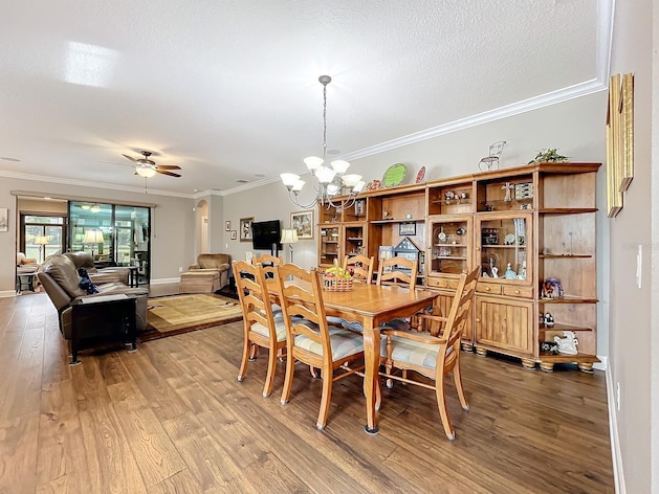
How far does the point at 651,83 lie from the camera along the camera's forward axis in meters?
0.74

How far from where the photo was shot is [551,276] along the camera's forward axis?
3.06 meters

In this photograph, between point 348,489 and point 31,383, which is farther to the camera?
point 31,383

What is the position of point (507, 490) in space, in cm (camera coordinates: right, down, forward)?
(87, 119, 143)

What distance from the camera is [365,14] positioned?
1.97m

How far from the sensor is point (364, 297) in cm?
229

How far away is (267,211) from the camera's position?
6.97m

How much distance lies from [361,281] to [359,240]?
1332 mm

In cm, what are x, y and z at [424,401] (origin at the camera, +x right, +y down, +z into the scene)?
(73, 118, 223)

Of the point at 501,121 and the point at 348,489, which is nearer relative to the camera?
the point at 348,489

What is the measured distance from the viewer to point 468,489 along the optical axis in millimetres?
1429

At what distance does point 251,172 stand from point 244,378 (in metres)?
4.69

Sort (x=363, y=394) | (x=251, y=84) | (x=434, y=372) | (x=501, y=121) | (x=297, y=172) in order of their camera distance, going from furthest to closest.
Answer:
1. (x=297, y=172)
2. (x=501, y=121)
3. (x=251, y=84)
4. (x=363, y=394)
5. (x=434, y=372)

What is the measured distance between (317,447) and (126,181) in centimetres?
789

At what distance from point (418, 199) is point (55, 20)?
156 inches

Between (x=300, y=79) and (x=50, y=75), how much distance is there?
7.53 ft

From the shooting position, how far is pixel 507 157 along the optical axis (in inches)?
133

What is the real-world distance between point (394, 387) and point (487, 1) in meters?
2.86

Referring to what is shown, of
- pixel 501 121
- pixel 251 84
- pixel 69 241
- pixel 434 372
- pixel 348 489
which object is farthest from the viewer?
pixel 69 241

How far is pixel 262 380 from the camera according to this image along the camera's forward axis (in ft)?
8.40

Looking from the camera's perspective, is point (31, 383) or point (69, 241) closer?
point (31, 383)

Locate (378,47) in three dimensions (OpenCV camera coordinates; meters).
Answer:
(0.39, -1.58, 2.30)

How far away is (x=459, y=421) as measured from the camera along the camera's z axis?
197 cm
